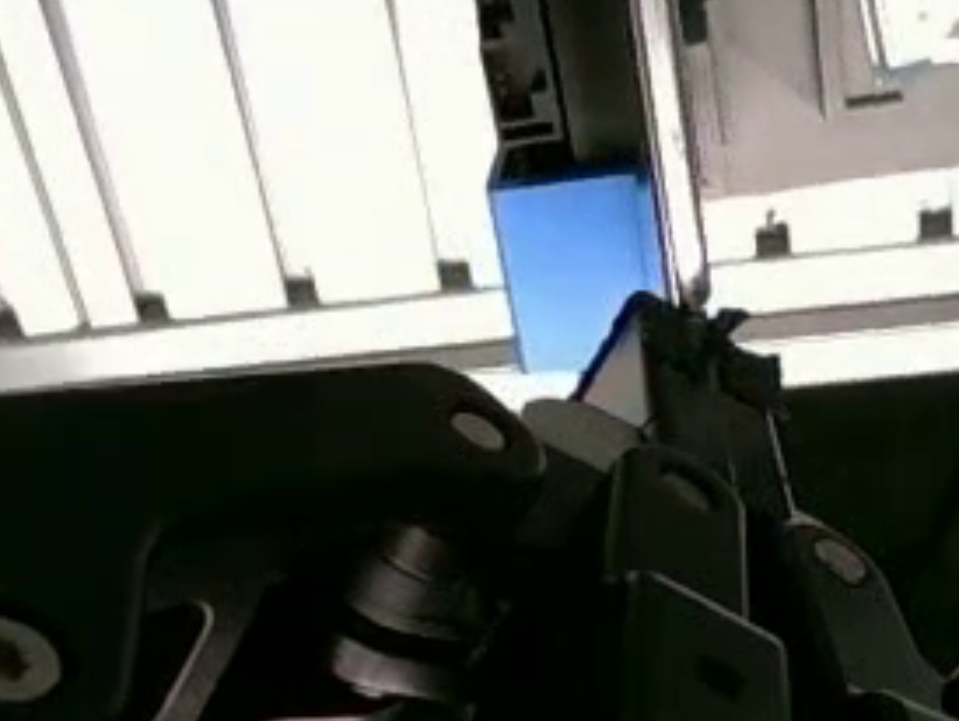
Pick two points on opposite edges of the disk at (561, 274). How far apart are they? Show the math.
Physical span ≈ 2.0 cm
Edges: (505, 282), (661, 261)
Span in the image = √((661 − 505)² + (282 − 261)²) = 157 px
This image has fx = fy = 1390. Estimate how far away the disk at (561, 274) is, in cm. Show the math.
Distance from the camera = focal length × physical span / span in the image = 1390 × 2.0 / 157 = 17.7 cm
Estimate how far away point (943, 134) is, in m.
0.317
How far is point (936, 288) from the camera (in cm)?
34.7
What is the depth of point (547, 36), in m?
0.166
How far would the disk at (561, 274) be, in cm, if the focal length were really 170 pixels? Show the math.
Distance from the camera = focal length × physical span / span in the image = 170 × 2.0 / 157 = 2.2 cm
